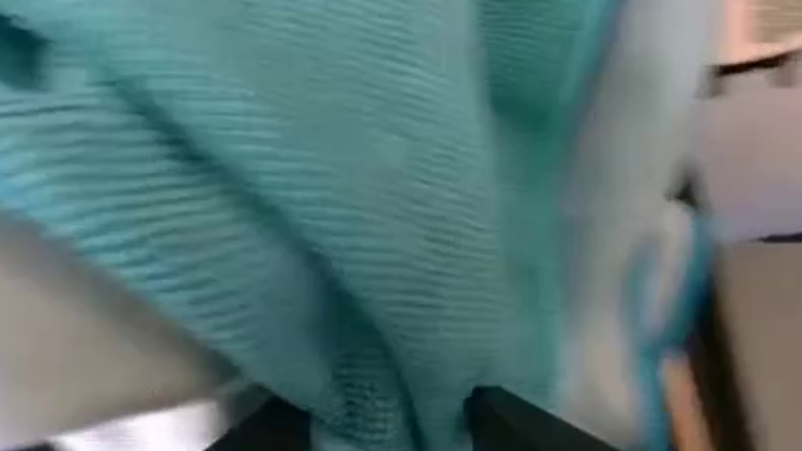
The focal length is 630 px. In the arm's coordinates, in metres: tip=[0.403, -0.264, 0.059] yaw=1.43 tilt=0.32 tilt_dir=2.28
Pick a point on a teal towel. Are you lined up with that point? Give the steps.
Teal towel: at (378, 430)
Where the gripper would land: (394, 411)
Offset right in the image ≈ -0.004 m
Offset up in the image ≈ -0.002 m
Image right, in the arm's axes = (cos(yaw), sin(yaw)) = (cos(1.43), sin(1.43)) = (0.140, 0.990)
Image up, in the arm's axes = (-sin(yaw), cos(yaw)) = (-0.990, 0.140)
Move = offset right × image right + offset up × image up = -0.004 × (0.140, 0.990) + (-0.002) × (-0.990, 0.140) = (0.001, -0.004) m
Target = tip + move = (0.403, -0.264) + (0.001, -0.004) = (0.404, -0.268) m
Distance to move = √(0.001² + (-0.004)²) = 0.004 m
Lined up (within 0.02 m)? 0.004 < 0.02, so yes
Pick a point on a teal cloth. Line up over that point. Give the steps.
Teal cloth: at (292, 201)
Where the gripper would land: (394, 411)
Offset right in the image ≈ -0.019 m
Offset up in the image ≈ 0.036 m
Image right, in the arm's axes = (cos(yaw), sin(yaw)) = (cos(1.43), sin(1.43)) = (0.140, 0.990)
Image up, in the arm's axes = (-sin(yaw), cos(yaw)) = (-0.990, 0.140)
Move = offset right × image right + offset up × image up = -0.019 × (0.140, 0.990) + 0.036 × (-0.990, 0.140) = (-0.038, -0.014) m
Target = tip + move = (0.403, -0.264) + (-0.038, -0.014) = (0.365, -0.278) m
Distance to move = √((-0.038)² + (-0.014)²) = 0.040 m
Already lined up (within 0.02 m)? 0.040 ≥ 0.02, so no
